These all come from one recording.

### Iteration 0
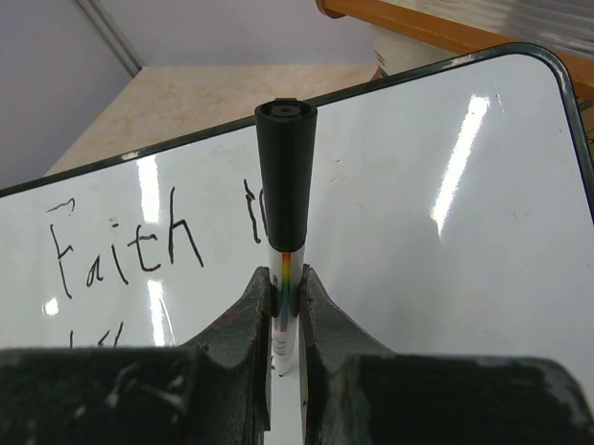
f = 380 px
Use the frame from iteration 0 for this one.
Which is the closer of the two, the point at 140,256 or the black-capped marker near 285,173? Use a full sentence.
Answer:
Between the black-capped marker near 285,173 and the point at 140,256, the nearer to the camera turns out to be the black-capped marker near 285,173.
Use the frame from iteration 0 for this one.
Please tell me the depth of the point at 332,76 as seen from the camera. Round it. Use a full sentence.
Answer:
The distance between the camera and the point at 332,76 comes out to 21 inches.

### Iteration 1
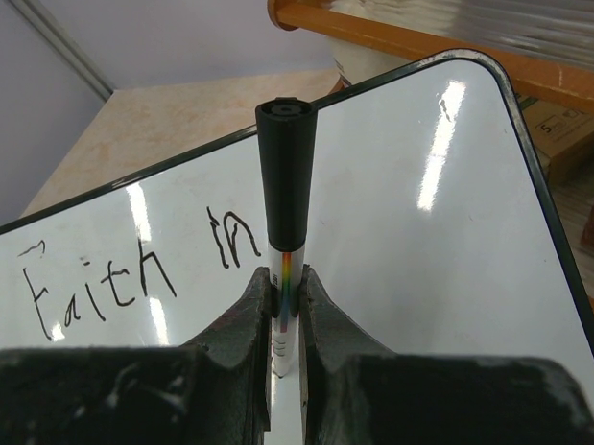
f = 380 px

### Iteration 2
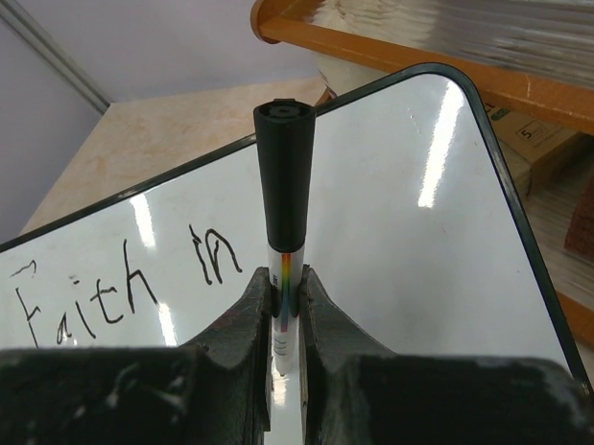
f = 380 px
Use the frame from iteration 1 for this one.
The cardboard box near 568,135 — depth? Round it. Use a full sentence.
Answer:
The distance from the camera to the cardboard box near 568,135 is 11 inches.
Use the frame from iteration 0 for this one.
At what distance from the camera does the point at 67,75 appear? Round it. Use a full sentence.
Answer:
Along the camera's viewing axis, the point at 67,75 is 27 inches out.

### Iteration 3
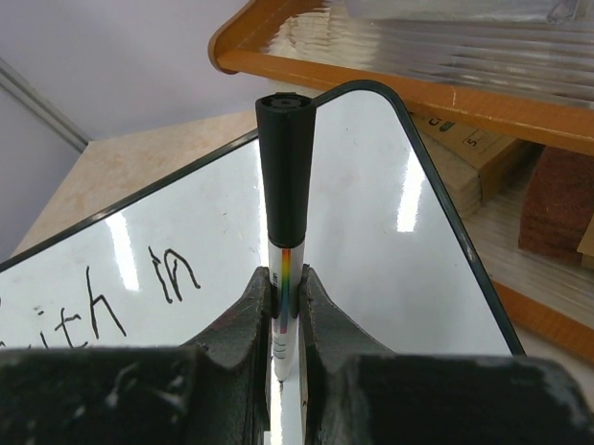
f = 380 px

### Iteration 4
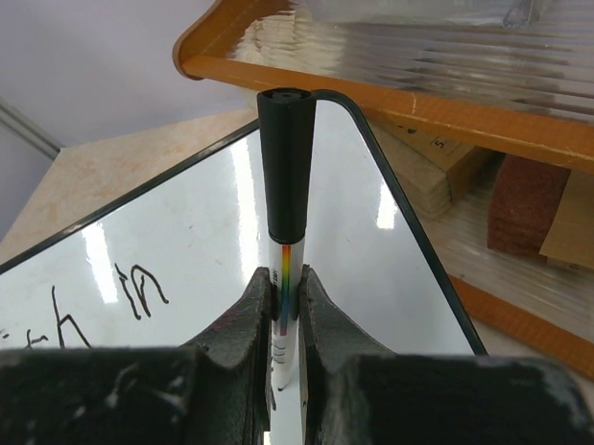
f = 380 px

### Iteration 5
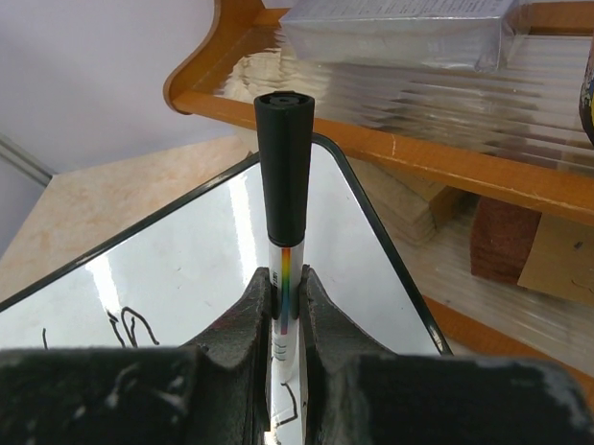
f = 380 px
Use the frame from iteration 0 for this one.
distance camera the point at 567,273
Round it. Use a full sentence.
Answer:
The point at 567,273 lies at roughly 7 inches from the camera.
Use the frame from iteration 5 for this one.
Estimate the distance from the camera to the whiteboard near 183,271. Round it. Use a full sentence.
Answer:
Looking through the camera, the whiteboard near 183,271 is about 9 inches away.
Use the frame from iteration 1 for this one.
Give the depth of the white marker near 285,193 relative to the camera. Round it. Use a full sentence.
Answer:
From the lens, the white marker near 285,193 is about 4 inches away.
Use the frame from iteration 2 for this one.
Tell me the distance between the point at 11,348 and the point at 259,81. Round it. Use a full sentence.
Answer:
The point at 259,81 lies at a distance from the point at 11,348 of about 19 inches.
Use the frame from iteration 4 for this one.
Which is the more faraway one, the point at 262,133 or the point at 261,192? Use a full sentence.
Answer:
Looking at the point at 262,133 and the point at 261,192, the one further back is the point at 261,192.
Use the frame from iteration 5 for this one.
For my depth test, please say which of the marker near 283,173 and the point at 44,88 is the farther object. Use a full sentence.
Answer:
From the camera's viewpoint, the farther of the marker near 283,173 and the point at 44,88 is the point at 44,88.
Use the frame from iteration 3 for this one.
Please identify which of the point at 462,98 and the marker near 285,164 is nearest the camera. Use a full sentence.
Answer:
Weighing the point at 462,98 against the marker near 285,164 for camera distance, the nearer is the marker near 285,164.
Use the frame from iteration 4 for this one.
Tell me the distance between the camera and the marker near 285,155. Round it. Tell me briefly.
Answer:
The camera depth at the marker near 285,155 is 3 inches.
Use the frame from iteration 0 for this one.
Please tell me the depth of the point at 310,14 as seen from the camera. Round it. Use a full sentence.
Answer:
The camera sees the point at 310,14 at a depth of 21 inches.
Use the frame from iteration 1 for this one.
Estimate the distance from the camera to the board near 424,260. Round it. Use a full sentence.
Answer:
The camera sees the board near 424,260 at a depth of 7 inches.
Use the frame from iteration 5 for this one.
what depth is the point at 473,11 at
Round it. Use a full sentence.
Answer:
The photo places the point at 473,11 at a depth of 8 inches.
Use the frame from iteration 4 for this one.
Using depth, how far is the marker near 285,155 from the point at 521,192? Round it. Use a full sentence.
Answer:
The 3D distance between the marker near 285,155 and the point at 521,192 comes to 9 inches.
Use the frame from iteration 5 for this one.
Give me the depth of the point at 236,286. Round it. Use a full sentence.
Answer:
The distance between the camera and the point at 236,286 comes out to 8 inches.
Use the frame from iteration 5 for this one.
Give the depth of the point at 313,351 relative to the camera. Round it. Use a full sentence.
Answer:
Along the camera's viewing axis, the point at 313,351 is 3 inches out.
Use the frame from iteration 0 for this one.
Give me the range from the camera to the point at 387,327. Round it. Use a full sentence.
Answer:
The distance between the lens and the point at 387,327 is 8 inches.
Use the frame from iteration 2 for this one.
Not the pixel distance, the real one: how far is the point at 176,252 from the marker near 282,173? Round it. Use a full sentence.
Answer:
The point at 176,252 and the marker near 282,173 are 6 inches apart.
